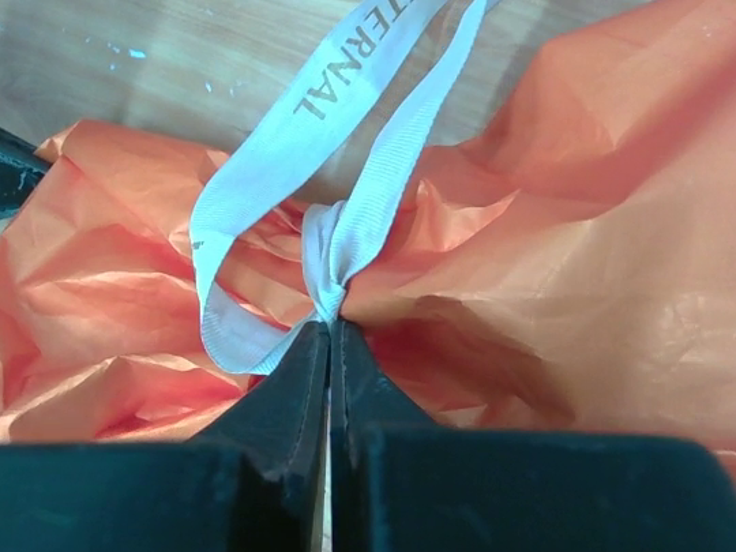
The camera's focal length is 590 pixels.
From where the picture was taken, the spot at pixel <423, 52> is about 20.5 centimetres away.
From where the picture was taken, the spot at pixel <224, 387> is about 19.8 centimetres away.
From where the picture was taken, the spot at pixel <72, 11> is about 24.4 centimetres away.
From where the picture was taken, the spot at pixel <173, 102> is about 23.4 centimetres away.
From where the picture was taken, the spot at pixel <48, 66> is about 25.0 centimetres away.
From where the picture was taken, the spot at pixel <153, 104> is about 23.7 centimetres away.
